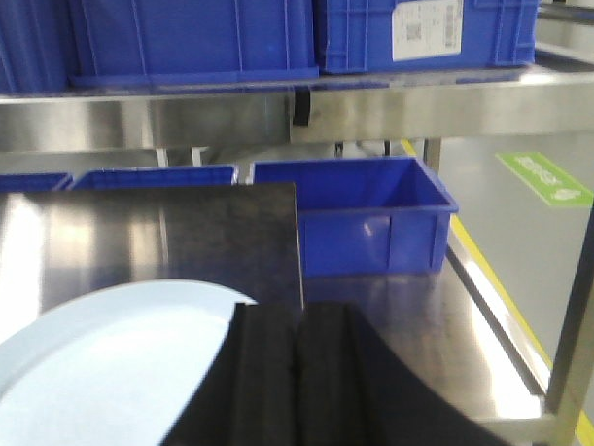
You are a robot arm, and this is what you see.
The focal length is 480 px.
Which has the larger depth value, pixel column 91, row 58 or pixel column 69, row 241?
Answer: pixel column 91, row 58
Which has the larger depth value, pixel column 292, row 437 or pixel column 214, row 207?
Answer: pixel column 214, row 207
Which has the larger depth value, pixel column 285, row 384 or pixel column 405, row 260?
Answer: pixel column 405, row 260
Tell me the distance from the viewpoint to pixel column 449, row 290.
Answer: approx. 1.093 m
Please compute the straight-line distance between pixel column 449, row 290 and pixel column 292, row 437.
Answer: approx. 1.077 m
